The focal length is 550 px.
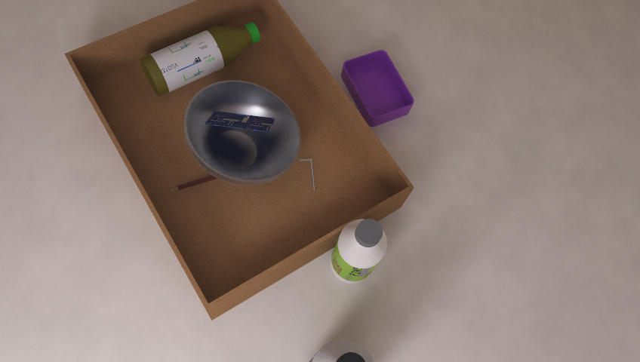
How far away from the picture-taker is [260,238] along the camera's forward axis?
29.29 inches

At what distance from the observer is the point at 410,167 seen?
32.02 inches

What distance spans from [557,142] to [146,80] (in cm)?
63.3

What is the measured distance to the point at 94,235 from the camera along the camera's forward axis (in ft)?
2.382

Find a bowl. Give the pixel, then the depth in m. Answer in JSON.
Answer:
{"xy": [238, 143], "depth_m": 0.784}

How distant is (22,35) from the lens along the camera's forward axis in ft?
2.739

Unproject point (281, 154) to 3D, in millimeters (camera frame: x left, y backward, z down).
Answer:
(54, -778, -38)

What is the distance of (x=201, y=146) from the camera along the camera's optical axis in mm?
753

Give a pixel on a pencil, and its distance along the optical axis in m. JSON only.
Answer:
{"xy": [194, 182], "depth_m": 0.759}

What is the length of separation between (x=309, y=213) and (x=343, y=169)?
0.277 feet

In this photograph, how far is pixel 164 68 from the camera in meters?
0.769

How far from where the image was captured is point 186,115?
2.332ft

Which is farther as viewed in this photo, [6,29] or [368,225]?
[6,29]

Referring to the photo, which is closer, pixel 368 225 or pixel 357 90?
pixel 368 225

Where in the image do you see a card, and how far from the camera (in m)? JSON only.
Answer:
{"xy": [241, 121], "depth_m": 0.749}

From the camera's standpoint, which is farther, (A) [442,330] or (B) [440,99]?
(B) [440,99]

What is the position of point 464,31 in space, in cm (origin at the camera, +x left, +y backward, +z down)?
(-24.2, -92.5, -25.0)

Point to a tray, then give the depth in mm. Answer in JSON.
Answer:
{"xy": [376, 87], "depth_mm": 859}

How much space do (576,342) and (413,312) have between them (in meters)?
0.222

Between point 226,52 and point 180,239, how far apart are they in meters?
0.277

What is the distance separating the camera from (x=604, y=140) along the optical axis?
0.866 meters
